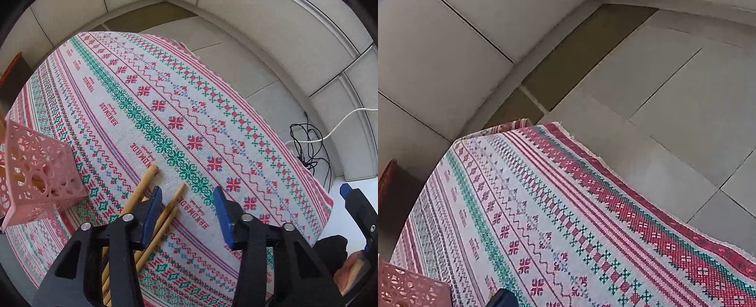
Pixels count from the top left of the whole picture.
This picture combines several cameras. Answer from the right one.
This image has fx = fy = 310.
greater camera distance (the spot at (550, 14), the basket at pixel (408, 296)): the spot at (550, 14)
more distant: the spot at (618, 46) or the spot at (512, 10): the spot at (512, 10)
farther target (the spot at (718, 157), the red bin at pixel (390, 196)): the red bin at pixel (390, 196)
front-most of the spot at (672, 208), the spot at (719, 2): the spot at (672, 208)
